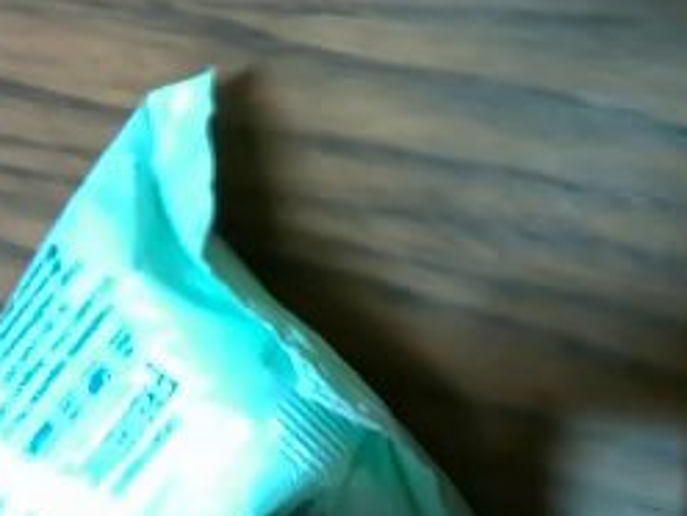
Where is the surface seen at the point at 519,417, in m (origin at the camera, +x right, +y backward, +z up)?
(0.021, -0.103, -0.019)

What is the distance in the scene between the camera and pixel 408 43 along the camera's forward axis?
9.7 cm

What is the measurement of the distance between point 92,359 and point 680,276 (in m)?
0.062

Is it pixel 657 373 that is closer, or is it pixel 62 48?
pixel 657 373

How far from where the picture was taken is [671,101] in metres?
0.086

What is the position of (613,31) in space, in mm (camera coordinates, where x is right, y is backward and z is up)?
(27, -87, 23)

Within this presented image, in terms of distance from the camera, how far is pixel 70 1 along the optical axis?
0.375ft

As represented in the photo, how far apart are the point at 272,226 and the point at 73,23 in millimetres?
35

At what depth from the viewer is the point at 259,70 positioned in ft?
0.347

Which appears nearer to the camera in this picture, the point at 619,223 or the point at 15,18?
the point at 619,223

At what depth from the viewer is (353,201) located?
105 millimetres

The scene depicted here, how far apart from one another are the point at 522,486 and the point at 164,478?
0.133 feet

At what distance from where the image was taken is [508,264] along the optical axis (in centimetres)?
9.9

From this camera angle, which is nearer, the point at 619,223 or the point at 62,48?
the point at 619,223

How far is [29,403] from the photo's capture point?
0.103 m

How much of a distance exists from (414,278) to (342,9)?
0.031 m

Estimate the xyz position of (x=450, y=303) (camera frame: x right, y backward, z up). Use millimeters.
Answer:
(13, -103, -5)

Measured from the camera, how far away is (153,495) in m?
0.095

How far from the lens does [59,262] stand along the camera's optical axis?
10.1 centimetres
